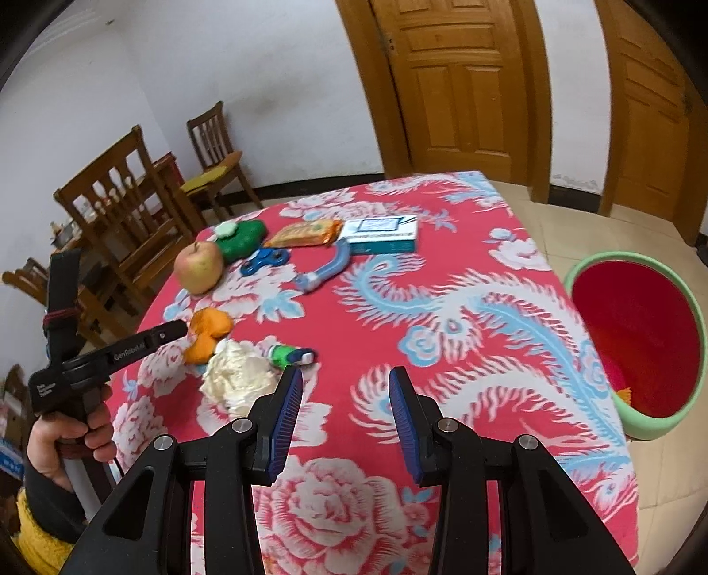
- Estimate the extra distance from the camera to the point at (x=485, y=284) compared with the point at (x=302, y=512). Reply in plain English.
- The point at (x=485, y=284) is farther from the camera than the point at (x=302, y=512) by 3.5 inches.
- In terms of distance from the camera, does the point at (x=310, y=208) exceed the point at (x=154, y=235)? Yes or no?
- no
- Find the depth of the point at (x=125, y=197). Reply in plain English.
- The z-distance from the camera to the point at (x=125, y=197) is 28.2 inches.
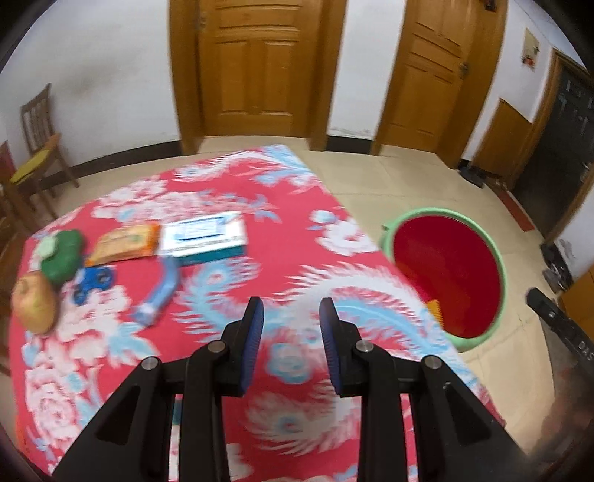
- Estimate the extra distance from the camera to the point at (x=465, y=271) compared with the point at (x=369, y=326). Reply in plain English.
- The point at (x=465, y=271) is farther from the camera than the point at (x=369, y=326) by 6.4 inches.
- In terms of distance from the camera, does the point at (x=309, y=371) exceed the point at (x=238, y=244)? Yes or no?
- no
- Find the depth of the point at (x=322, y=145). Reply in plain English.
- The z-distance from the camera to the point at (x=322, y=145) is 57.1 inches.
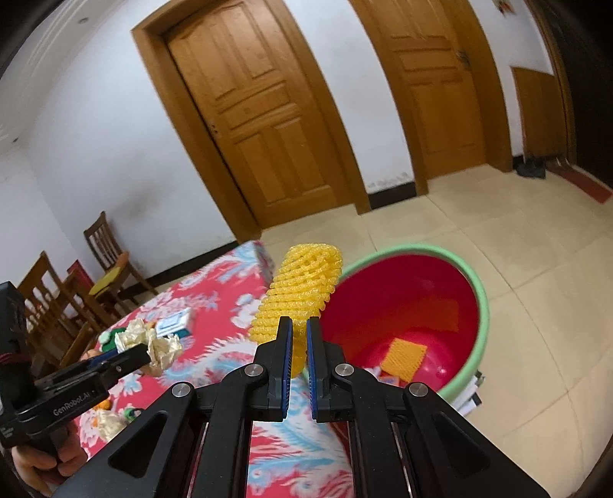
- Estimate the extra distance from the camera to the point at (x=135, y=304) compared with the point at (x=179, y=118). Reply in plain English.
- The point at (x=135, y=304) is farther from the camera than the point at (x=179, y=118) by 29.3 inches.
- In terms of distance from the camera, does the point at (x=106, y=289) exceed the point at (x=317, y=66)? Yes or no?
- yes
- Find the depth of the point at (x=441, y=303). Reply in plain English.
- The z-distance from the camera to the point at (x=441, y=303) is 12.9 inches.
